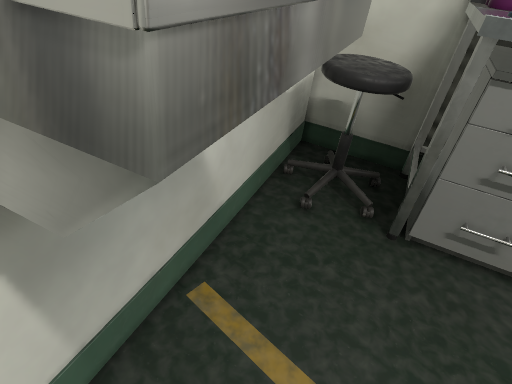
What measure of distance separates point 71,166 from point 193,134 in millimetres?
64

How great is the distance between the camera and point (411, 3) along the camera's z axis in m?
1.35

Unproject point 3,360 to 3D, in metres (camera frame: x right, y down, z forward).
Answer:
(-0.409, 0.273, 0.526)

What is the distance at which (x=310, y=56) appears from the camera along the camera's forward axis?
0.788 feet

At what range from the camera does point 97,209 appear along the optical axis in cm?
18.1

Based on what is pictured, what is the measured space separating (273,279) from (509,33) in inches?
35.51

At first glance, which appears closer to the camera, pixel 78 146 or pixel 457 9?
pixel 78 146

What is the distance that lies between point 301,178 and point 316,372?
0.90m

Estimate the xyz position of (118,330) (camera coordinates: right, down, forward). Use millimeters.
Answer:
(-337, 339, 795)

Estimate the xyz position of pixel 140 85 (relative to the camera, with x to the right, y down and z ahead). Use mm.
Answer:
(-36, -33, 100)

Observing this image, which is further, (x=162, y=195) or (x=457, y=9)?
(x=457, y=9)

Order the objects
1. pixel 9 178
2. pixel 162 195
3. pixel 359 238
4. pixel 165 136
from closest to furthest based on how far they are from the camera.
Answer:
pixel 165 136 < pixel 9 178 < pixel 162 195 < pixel 359 238

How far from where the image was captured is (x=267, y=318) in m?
0.94

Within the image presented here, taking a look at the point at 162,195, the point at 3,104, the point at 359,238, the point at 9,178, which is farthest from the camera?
the point at 359,238

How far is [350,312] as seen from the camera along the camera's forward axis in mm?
987

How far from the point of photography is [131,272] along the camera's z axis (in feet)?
2.54

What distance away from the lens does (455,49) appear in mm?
1323

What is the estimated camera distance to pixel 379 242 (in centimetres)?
125.3

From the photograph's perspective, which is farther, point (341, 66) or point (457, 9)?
point (457, 9)

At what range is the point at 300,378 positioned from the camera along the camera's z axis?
2.677 feet

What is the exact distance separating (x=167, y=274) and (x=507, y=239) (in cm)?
109.8

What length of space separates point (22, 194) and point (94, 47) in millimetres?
192

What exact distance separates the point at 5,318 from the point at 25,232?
144 millimetres
